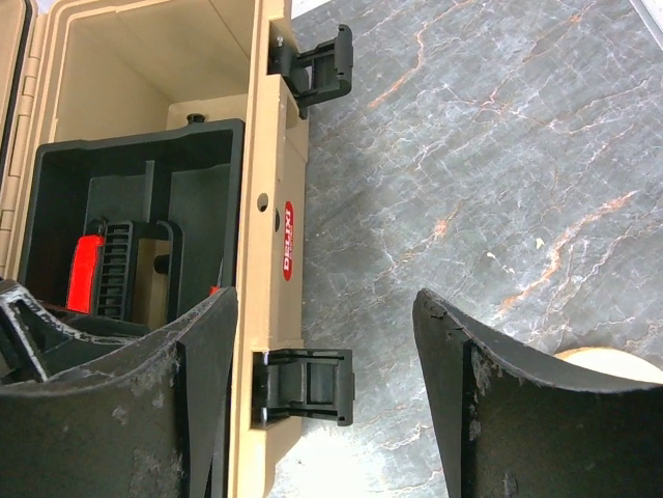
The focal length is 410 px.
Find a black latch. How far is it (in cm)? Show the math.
Location: (297, 383)
Endpoints: (253, 388), (353, 388)
Apparent size = 353 - 253 = 100 px
Physical size ≈ 6.9 cm
Depth = focal length × physical size / apparent size = 410 × 6.9 / 100 = 28.3 cm
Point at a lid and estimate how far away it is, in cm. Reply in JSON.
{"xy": [17, 21], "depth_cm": 37.2}
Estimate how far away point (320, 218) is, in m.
0.47
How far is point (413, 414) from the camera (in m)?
0.40
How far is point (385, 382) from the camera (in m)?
0.41
